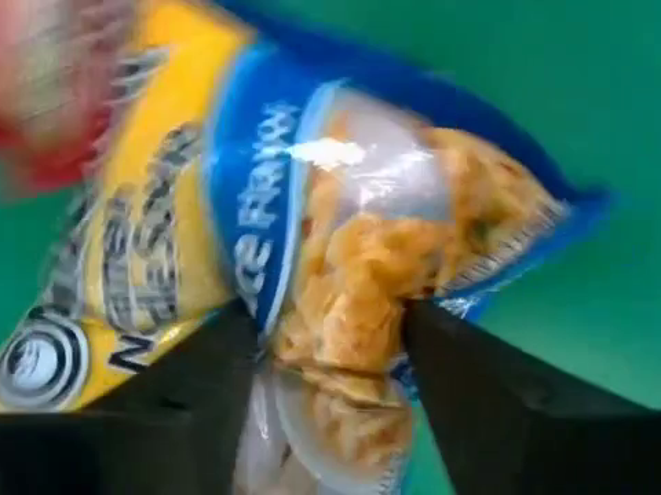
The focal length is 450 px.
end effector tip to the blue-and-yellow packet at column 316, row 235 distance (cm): 2.6
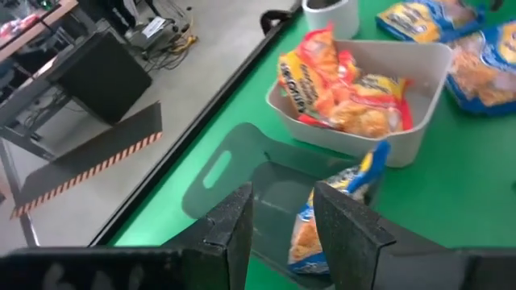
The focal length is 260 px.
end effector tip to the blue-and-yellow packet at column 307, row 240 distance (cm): 16.7
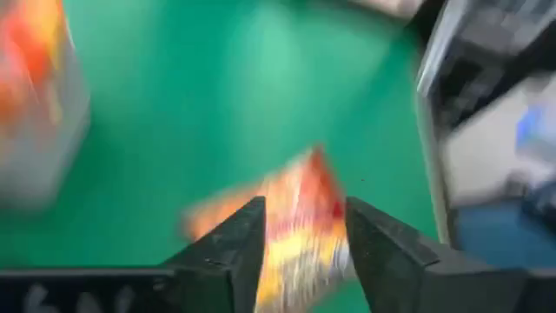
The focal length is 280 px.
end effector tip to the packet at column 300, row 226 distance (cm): 12.7
